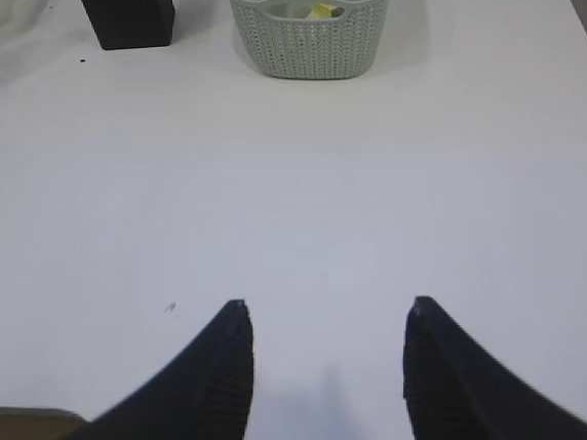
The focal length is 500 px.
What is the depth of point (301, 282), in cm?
37.6
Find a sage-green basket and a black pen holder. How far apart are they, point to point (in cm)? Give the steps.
Sage-green basket: pixel (308, 37), depth ≈ 46.6 cm
Black pen holder: pixel (126, 11), depth ≈ 52.0 cm
Difference in the image plane ≈ 19.3 cm
Depth difference = 52.0 - 46.6 = 5.4 cm
Total distance = √(difference in the image plane² + depth difference²) = √(19.3² + 5.4²) = 20.0 cm
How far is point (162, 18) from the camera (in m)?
0.533
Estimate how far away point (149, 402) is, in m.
0.076
